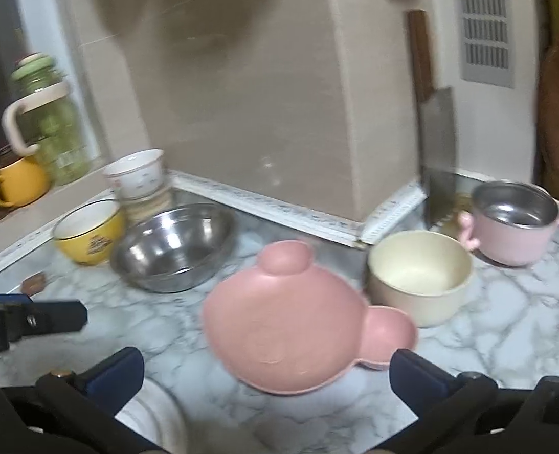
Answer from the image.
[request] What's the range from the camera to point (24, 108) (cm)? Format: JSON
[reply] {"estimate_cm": 53.2}
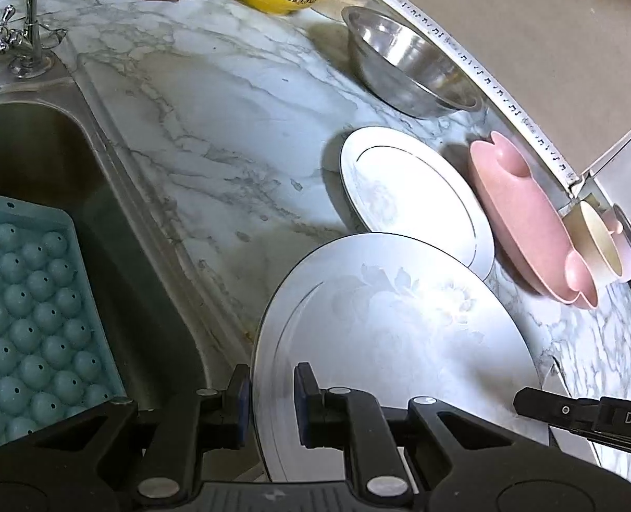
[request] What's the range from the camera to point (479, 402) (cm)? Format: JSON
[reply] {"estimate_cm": 20.7}
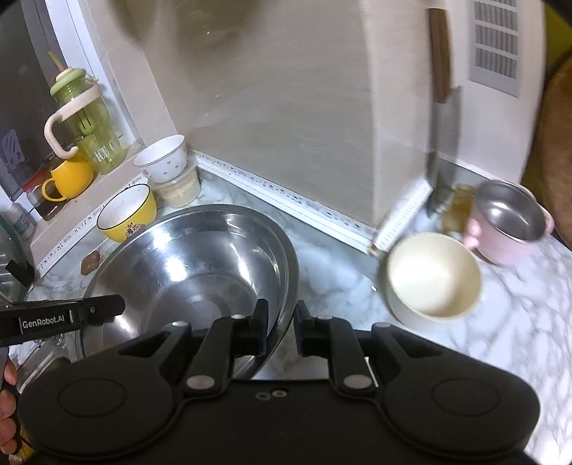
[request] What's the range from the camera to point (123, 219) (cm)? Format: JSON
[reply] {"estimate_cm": 51.3}
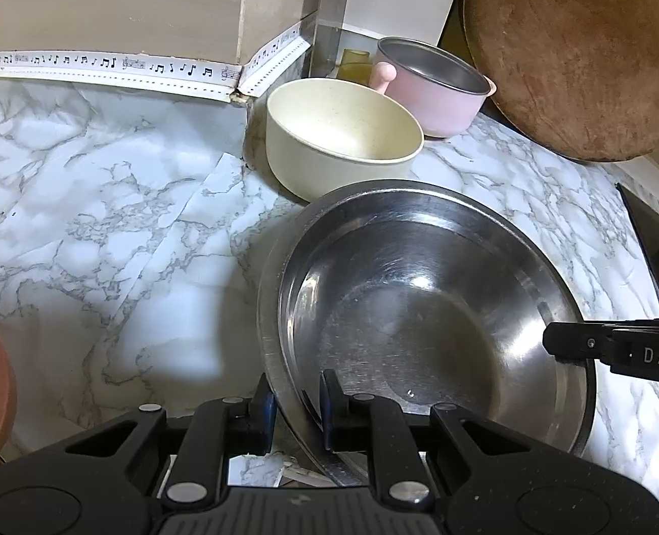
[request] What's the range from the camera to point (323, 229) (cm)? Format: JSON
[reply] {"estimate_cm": 18.7}
